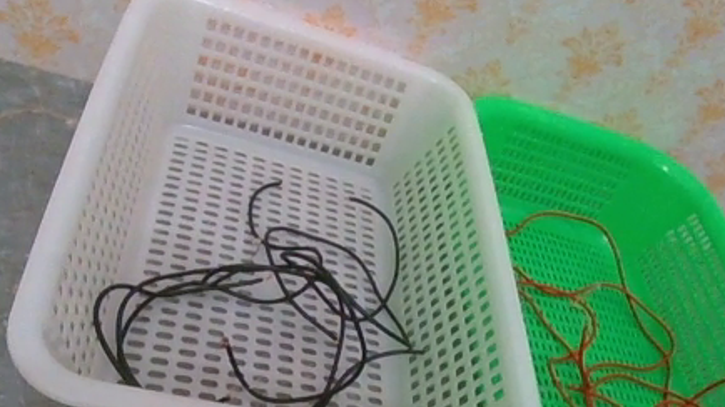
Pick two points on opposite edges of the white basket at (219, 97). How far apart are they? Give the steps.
Physical size: about 26.6 cm
Opposite edges: (59, 177), (523, 331)
Size in the image = sqrt((523 - 59)^2 + (331 - 177)^2) = 489 px
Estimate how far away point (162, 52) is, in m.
0.477
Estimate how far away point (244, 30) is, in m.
0.494
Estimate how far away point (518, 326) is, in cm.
38.4
